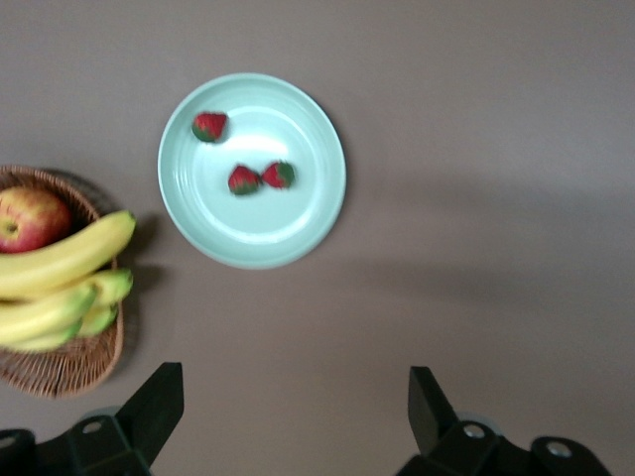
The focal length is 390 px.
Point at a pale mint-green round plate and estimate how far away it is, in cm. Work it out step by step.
Pixel: (265, 228)
Edges: (252, 73), (252, 268)
Span in the image = 268 - 73 = 195 px
True span: about 20.1 cm
Depth = focal length * true span / span in the image = 390 * 20.1 / 195 = 40.2 cm
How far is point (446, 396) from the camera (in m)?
0.47
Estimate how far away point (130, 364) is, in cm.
49.1
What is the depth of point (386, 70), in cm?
39.2
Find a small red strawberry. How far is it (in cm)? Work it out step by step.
Pixel: (208, 124)
Edges: (191, 127), (223, 127)
Span in the image = 223 - 191 = 32 px
True span: about 3.1 cm
Depth = focal length * true span / span in the image = 390 * 3.1 / 32 = 37.8 cm
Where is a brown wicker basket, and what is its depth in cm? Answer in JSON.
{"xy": [69, 371], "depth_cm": 48.2}
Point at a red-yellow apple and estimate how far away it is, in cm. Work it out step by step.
Pixel: (36, 218)
Edges: (36, 189), (36, 248)
Span in the image = 248 - 189 = 59 px
True span: about 6.1 cm
Depth = focal length * true span / span in the image = 390 * 6.1 / 59 = 40.3 cm
